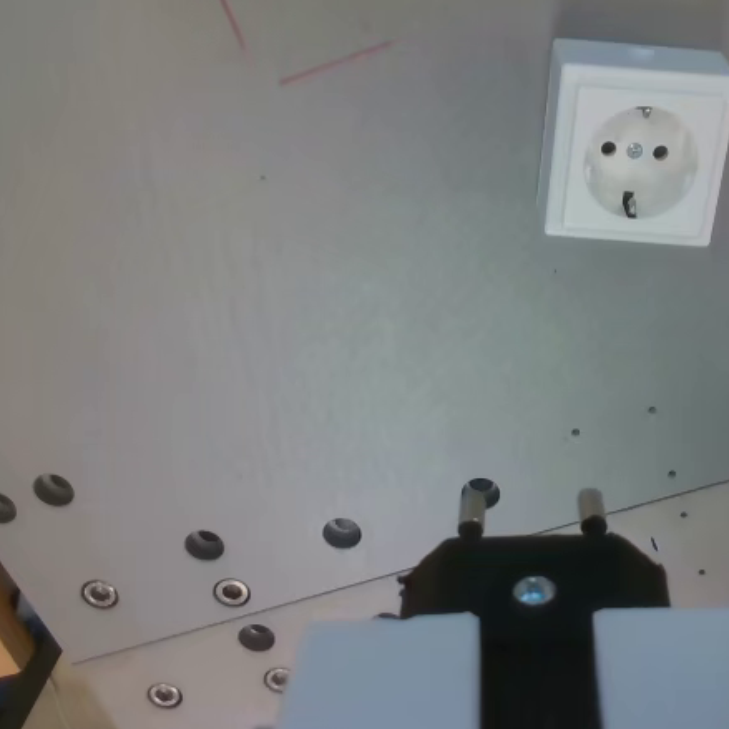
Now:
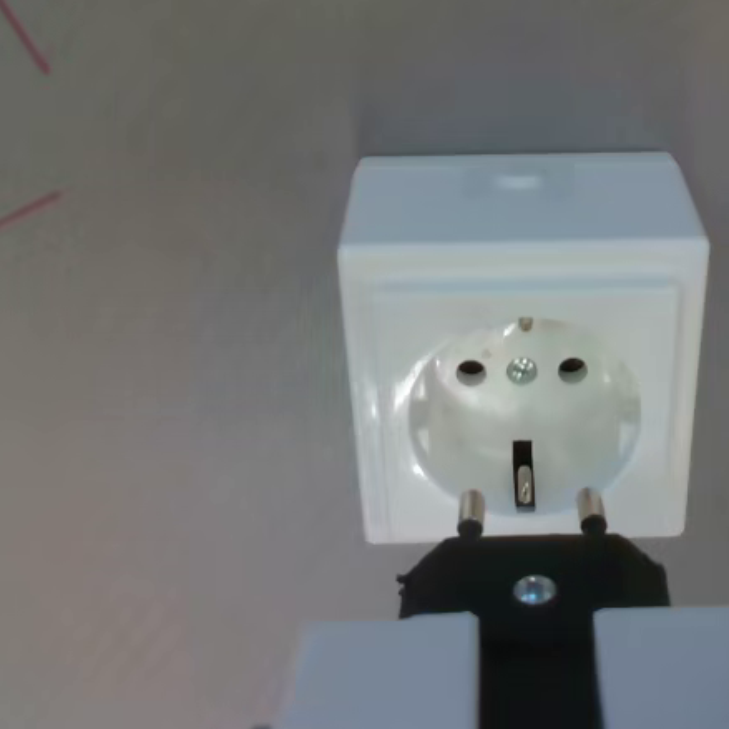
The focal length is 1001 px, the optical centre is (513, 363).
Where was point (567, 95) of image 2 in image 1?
[666, 15]
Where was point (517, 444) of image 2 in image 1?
[626, 193]
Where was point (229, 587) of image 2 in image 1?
[430, 301]
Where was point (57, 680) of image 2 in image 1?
[314, 355]
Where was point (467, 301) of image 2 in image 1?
[622, 95]
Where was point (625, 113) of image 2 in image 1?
[696, 28]
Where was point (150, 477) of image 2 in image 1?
[400, 223]
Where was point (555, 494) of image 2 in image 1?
[647, 212]
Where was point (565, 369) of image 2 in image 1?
[656, 153]
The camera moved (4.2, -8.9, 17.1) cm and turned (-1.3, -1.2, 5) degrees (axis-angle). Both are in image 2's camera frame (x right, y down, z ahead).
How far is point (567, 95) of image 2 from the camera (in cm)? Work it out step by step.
Match in image 1: (666, 15)
Lens distortion: small
Corrected for the turn = (666, 15) rotated by (1.3, 1.2, -5) degrees = (657, -25)
Shift in y = -25 - 95 = -120 px
Pixels from centre = -25 - 363 = -388 px
Depth = (focal length * move down - pixels from centre * move ahead) / shift = (1001 * (-8.9) - (-388) * 17.1) / (-120) = (-8908.9 - (-6634.8)) / (-120) = -2274.1 / (-120) = 19.0 cm
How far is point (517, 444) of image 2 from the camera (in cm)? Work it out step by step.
Match in image 1: (626, 193)
Lens distortion: small
Corrected for the turn = (626, 193) rotated by (1.3, 1.2, -5) degrees = (631, 159)
Shift in y = 159 - 444 = -285 px
Pixels from centre = 159 - 363 = -204 px
Depth = (focal length * move down - pixels from centre * move ahead) / shift = (1001 * (-8.9) - (-204) * 17.1) / (-285) = (-8908.9 - (-3488.4)) / (-285) = -5420.5 / (-285) = 19.0 cm
